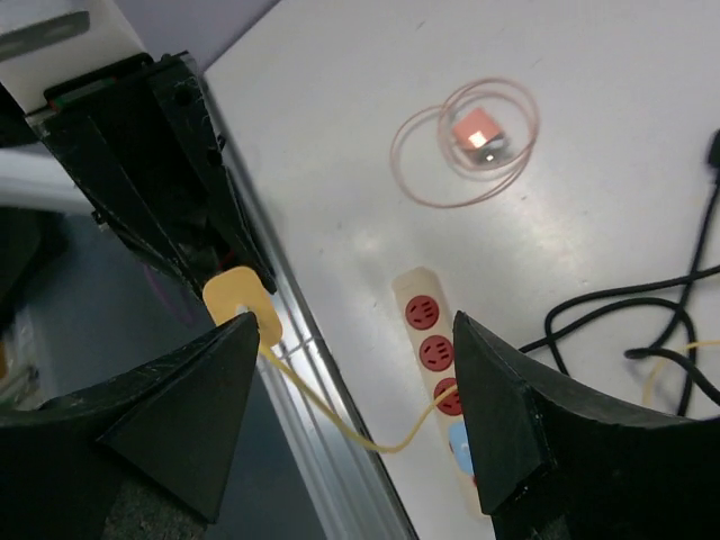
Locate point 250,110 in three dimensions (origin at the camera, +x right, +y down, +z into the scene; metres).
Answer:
(-0.181, -0.240, 0.675)

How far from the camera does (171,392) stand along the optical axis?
0.087 m

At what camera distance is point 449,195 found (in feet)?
1.682

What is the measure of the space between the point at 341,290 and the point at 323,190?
13.9 cm

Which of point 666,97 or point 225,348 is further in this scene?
point 666,97

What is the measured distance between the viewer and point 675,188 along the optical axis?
41.8 cm

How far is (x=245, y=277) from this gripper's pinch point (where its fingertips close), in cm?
8.6

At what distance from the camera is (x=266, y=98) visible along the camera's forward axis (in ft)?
2.183

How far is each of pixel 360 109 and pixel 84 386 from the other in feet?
2.014

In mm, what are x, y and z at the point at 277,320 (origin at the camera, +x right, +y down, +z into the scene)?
(-45, 25, 216)

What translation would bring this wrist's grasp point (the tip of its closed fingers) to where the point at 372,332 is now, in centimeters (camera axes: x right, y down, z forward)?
(1.0, 5.7, 37.0)

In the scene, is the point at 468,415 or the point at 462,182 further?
the point at 462,182

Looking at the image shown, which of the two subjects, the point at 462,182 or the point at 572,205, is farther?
the point at 462,182

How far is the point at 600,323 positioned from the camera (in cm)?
42.3

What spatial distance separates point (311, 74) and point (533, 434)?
0.652 meters

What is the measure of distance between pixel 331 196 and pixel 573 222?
11.55 inches

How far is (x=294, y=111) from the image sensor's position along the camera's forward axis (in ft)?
2.091

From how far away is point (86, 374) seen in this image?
0.712 metres

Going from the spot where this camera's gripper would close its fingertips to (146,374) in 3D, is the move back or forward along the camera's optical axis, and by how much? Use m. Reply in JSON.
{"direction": "back", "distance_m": 0.057}

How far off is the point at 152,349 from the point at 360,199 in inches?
15.32

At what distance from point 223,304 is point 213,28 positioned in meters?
0.643

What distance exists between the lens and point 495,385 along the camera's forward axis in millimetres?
94

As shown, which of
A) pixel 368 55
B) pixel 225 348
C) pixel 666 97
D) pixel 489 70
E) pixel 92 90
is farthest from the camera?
pixel 368 55

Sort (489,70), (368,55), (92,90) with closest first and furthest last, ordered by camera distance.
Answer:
(92,90) < (489,70) < (368,55)

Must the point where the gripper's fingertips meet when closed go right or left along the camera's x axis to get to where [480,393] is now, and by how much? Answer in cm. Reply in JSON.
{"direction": "right", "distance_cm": 3.3}

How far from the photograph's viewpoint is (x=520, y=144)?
489 millimetres

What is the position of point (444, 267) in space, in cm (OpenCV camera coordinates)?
(8.6, -0.1, 49.8)
